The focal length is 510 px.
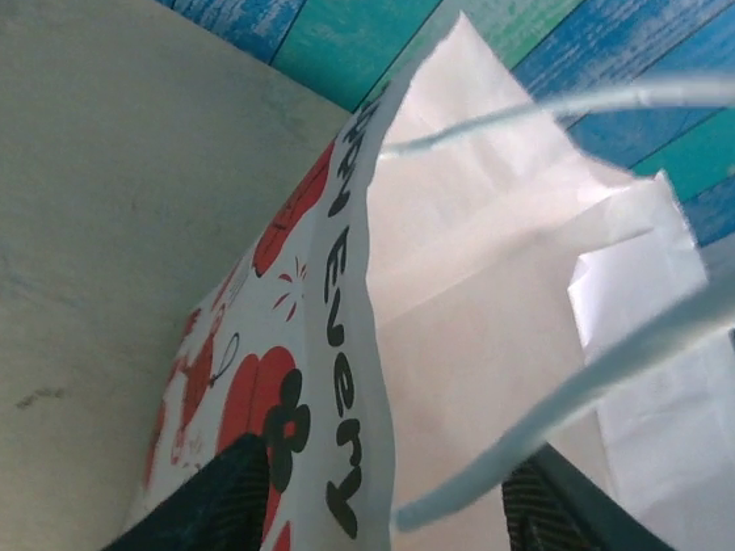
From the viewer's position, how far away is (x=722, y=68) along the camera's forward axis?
1.482 feet

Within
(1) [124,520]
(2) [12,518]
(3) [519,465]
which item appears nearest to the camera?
(3) [519,465]

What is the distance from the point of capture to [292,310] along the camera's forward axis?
0.15 m

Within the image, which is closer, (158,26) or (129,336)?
(129,336)

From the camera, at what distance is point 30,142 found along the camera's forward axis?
0.34 metres

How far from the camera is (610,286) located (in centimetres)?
18.7

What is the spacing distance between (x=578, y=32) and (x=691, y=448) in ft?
1.31

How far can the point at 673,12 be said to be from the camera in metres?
0.42

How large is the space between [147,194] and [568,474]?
0.35 metres

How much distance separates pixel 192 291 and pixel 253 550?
28.8 centimetres

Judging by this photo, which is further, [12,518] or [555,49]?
[555,49]

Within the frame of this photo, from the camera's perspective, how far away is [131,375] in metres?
0.31

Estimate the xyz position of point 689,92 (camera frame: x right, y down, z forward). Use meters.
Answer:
(0.307, -0.174, 0.475)

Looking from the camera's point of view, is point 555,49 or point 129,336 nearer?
point 129,336

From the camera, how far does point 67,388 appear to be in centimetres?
29.1

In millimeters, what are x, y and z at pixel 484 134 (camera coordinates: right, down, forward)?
(39, -47, 171)

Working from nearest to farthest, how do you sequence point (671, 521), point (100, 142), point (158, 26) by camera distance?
point (671, 521)
point (100, 142)
point (158, 26)

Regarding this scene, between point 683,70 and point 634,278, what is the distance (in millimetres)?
387

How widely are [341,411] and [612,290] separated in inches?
4.94

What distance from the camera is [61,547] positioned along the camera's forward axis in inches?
10.27

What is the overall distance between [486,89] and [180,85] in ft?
1.08

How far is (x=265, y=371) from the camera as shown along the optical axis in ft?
0.52

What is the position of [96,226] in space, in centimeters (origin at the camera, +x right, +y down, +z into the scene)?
(-17.6, -3.2, 33.6)
